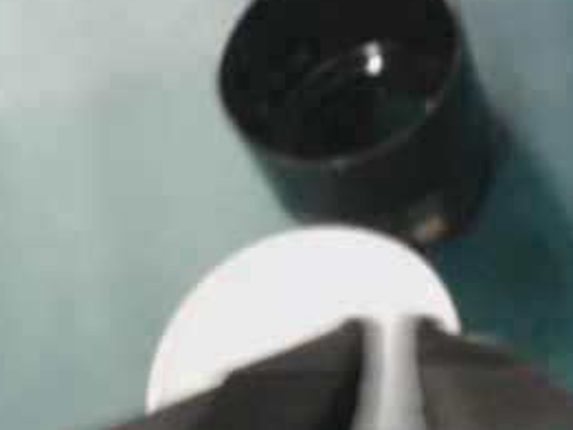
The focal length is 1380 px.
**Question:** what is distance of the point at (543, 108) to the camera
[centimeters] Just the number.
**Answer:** 43.6

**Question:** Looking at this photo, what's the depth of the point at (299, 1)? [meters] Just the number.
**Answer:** 0.418

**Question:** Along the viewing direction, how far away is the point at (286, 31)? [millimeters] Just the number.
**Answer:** 423

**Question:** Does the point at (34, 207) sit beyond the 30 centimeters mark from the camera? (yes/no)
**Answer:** yes

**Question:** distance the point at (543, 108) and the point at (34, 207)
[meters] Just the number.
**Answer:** 0.174

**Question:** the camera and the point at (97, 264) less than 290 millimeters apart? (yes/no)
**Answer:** no

